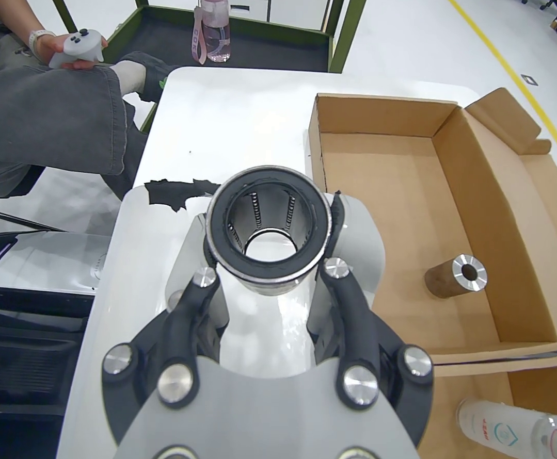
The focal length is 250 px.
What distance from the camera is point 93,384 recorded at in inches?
6.85

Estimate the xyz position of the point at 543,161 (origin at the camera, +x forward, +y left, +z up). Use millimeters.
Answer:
(402, -479, 122)

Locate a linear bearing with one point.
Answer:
(269, 231)

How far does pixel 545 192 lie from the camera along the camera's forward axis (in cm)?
37.9

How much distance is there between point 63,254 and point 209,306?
0.618 metres

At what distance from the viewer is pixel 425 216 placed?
1.075 feet

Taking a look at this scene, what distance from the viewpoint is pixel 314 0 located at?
4.589 ft

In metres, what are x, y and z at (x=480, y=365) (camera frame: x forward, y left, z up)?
(0.200, -0.169, -0.115)

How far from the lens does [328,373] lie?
0.206ft

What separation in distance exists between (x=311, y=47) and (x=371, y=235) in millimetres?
907

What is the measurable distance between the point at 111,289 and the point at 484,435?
1.128ft

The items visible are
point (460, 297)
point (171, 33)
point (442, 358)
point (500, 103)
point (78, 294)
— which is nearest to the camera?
point (442, 358)

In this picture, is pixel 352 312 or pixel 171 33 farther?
pixel 171 33

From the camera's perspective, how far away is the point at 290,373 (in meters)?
0.256

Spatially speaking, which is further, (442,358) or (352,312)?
(442,358)

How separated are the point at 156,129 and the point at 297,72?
0.270m

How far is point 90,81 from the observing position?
0.403 metres

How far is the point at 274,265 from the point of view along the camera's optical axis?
99 millimetres
